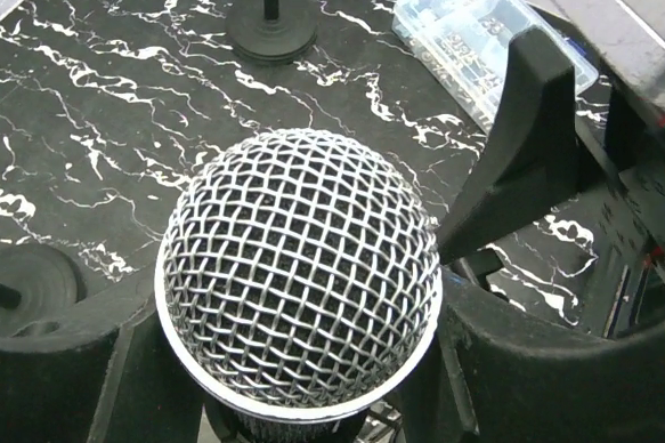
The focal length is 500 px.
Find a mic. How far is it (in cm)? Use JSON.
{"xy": [298, 282], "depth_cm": 9.0}
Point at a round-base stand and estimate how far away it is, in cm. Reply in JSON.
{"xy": [30, 267], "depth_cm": 43.7}
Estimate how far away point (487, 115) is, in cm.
51.4
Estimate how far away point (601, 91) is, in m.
0.576
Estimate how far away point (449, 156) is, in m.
0.528
